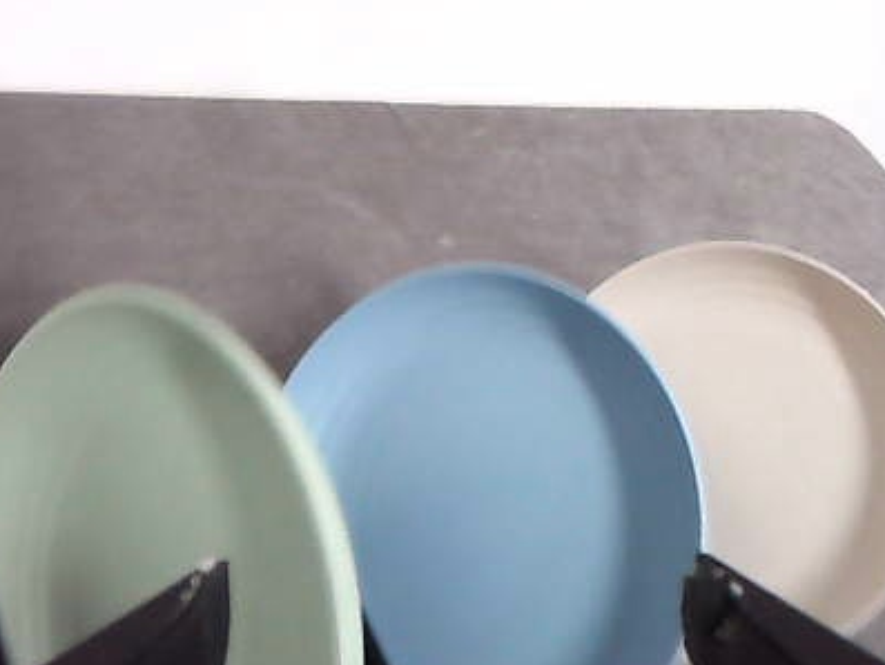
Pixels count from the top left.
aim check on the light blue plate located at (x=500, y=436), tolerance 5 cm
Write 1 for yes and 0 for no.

0

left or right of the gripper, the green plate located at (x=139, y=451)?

Left

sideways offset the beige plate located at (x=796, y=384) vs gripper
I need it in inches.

6.5 in right

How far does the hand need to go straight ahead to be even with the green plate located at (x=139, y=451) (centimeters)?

19.2 cm

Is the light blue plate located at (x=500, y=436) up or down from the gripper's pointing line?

Down

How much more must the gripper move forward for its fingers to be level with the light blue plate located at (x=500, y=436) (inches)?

10.3 in

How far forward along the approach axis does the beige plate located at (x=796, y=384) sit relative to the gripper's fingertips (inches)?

14.0 in

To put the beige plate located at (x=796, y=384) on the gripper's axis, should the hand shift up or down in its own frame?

Down

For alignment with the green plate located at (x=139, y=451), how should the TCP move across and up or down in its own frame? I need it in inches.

4.2 in left; 2.6 in down

